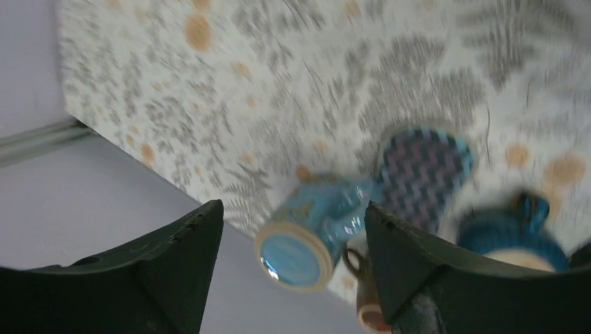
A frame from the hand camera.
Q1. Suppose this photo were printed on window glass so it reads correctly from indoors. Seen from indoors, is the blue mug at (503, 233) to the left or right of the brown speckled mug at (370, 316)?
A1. right

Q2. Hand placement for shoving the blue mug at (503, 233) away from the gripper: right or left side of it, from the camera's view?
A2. left

